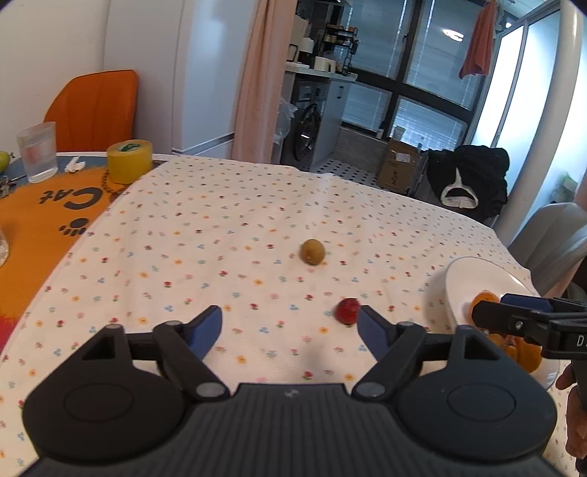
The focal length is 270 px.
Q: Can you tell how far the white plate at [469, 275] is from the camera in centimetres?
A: Around 30cm.
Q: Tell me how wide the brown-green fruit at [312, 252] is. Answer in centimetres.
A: Around 3cm.
